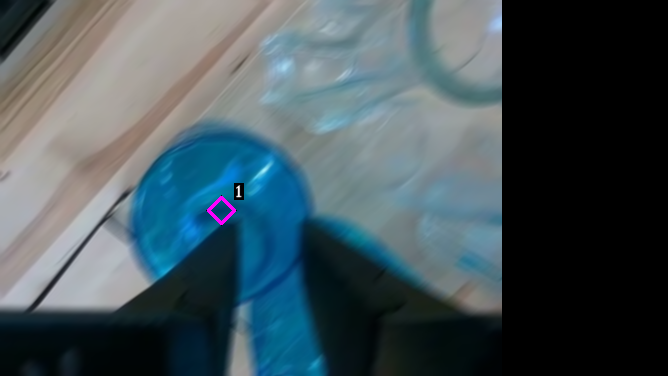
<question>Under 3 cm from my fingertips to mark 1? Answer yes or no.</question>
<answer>yes</answer>
